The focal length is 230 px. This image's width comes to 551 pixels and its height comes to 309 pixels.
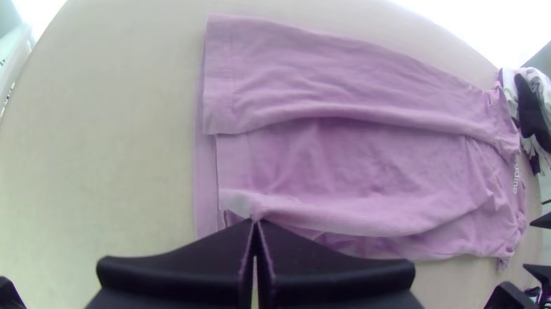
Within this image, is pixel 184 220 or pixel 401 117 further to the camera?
pixel 401 117

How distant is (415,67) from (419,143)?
12.2 centimetres

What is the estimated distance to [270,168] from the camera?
0.578ft

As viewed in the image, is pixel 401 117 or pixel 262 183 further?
pixel 401 117

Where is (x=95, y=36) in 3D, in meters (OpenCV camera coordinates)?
(-0.211, -0.148, 0.189)

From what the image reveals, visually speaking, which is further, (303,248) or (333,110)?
(333,110)

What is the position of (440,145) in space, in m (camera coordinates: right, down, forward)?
(0.201, -0.014, 0.231)

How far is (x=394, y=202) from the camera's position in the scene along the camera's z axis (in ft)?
0.613

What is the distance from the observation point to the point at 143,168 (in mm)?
157

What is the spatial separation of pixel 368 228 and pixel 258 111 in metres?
0.126

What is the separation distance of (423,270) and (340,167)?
141 millimetres

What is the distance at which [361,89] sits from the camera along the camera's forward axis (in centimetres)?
22.5

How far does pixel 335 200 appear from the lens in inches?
6.84

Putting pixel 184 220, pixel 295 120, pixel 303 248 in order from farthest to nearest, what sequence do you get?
pixel 295 120 > pixel 184 220 > pixel 303 248

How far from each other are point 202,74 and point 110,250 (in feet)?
0.553

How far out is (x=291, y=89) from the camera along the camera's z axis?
20.7cm

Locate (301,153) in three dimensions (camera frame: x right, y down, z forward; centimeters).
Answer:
(2.0, -0.1, 18.4)

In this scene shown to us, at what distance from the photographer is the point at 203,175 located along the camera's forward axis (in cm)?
16.6

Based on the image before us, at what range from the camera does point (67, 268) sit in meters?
0.113

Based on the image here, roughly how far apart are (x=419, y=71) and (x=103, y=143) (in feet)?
1.241

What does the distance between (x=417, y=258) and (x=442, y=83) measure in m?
0.255

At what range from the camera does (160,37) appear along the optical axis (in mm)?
202

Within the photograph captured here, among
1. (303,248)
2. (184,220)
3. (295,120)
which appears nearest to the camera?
(303,248)
